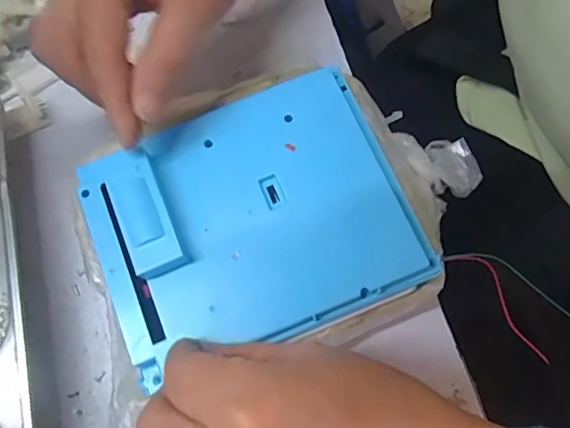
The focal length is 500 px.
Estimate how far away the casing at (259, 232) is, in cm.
25.2
